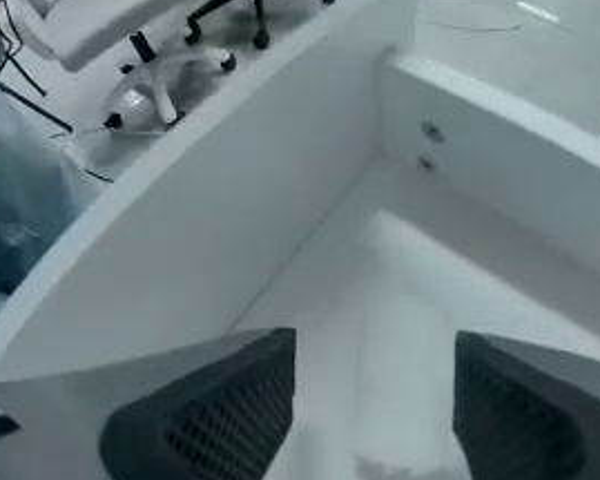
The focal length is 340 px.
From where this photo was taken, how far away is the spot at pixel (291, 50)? About 11.6 cm from the camera.
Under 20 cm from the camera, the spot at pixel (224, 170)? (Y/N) Y
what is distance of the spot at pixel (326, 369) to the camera The camera is 16.8 cm from the spot at pixel (326, 369).
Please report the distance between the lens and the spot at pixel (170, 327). Maybe 14.9 cm.
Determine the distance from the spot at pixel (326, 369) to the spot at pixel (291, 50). ~14.6 cm
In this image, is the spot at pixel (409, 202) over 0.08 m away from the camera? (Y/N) Y
